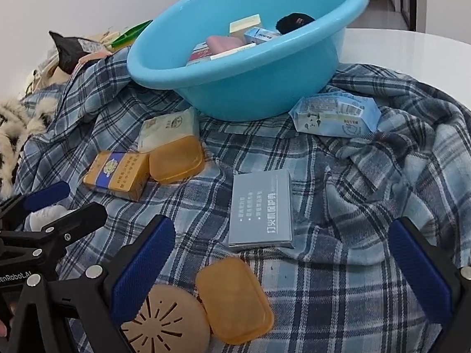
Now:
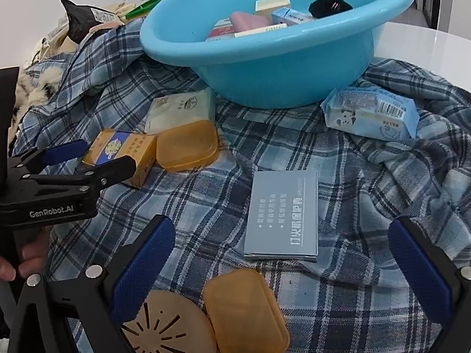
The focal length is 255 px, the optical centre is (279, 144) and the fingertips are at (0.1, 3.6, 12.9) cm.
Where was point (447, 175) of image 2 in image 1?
[405, 161]
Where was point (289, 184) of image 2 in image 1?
[264, 182]
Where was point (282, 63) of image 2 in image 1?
[254, 78]
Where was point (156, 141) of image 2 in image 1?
[149, 158]
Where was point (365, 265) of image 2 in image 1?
[334, 245]
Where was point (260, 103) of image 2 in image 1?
[238, 117]
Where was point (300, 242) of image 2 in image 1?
[275, 230]
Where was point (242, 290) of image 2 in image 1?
[230, 278]
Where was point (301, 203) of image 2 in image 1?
[275, 197]
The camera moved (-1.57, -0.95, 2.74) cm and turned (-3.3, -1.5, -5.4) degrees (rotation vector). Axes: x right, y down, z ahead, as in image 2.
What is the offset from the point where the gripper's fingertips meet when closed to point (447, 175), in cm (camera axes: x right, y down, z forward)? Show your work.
Match in image 1: (405, 161)
Lens distortion: too large to triangulate
Estimated depth ≈ 14.2 cm
Right of the camera ≈ 11.2 cm
Down from the camera ≈ 2.1 cm
From the fingertips = (right, down, depth) - fingertips = (11.2, 2.1, 14.2) - (0.1, 3.6, 12.9) = (11.1, -1.5, 1.3) cm
Between the fingers? no
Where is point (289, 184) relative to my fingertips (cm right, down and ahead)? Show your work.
Match in image 1: (264, 182)
Lens distortion: small
Without the rotation = (264, 182) rotated by (3.3, 1.5, 5.4) degrees = (268, 166)
Disparity in x = 268 - 289 = -21 px
Pixels from centre = 268 - 279 = -11 px
Depth = (focal length * move right - pixels from centre * move ahead) / disparity = (255 * (-1.57) - (-11) * 2.74) / (-21) = (-400.35 - (-30.14)) / (-21) = -370.21 / (-21) = 17.6 cm
Right of the camera = (x - centre x) * depth / focal length = (289 - 279) * 17.6 / 255 = 0.7 cm
Down from the camera = (y - centre y) * depth / focal length = (184 - 144) * 17.6 / 255 = 2.8 cm
From the fingertips = (right, down, depth) - fingertips = (0.7, 2.8, 17.6) - (0.1, 3.6, 12.9) = (0.6, -0.8, 4.7) cm
Between the fingers? no
